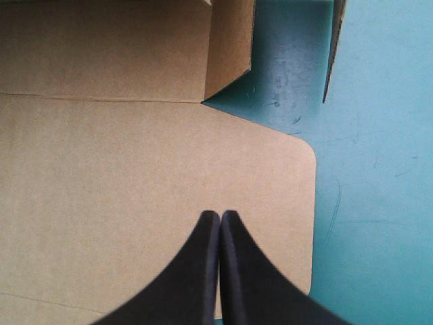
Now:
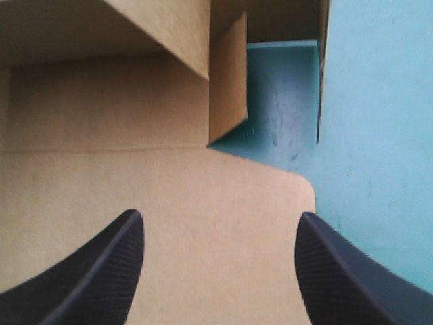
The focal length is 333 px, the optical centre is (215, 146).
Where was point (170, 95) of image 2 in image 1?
[165, 43]
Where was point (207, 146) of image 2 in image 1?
[202, 102]
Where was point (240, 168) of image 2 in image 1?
[237, 128]
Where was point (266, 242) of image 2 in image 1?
[259, 208]
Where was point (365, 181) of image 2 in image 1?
[370, 150]
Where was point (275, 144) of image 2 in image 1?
[276, 105]
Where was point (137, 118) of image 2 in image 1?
[128, 66]
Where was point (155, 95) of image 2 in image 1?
[149, 43]
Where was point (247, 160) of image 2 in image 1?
[245, 119]
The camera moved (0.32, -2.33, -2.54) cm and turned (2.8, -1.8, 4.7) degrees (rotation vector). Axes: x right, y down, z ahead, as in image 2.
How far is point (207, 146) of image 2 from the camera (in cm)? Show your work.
Same point in image 1: (202, 102)
Lens distortion: small
Corrected for the turn = (202, 102) rotated by (-2.8, 1.8, -4.7) degrees = (210, 119)
Disparity in y = 119 - 146 = -27 px
Pixels from centre = 119 - 146 = -27 px
Depth = (focal length · move down - pixels from centre · move ahead) / disparity = (333 · (-2.33) - (-27) · (-2.54)) / (-27) = (-775.89 - 68.58) / (-27) = -844.47 / (-27) = 31.3 cm
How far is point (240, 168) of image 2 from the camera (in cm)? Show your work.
Same point in image 1: (237, 128)
Lens distortion: small
Corrected for the turn = (237, 128) rotated by (-2.8, 1.8, -4.7) degrees = (247, 142)
Disparity in y = 142 - 168 = -26 px
Pixels from centre = 142 - 146 = -4 px
Depth = (focal length · move down - pixels from centre · move ahead) / disparity = (333 · (-2.33) - (-4) · (-2.54)) / (-26) = (-775.89 - 10.16) / (-26) = -786.05 / (-26) = 30.2 cm
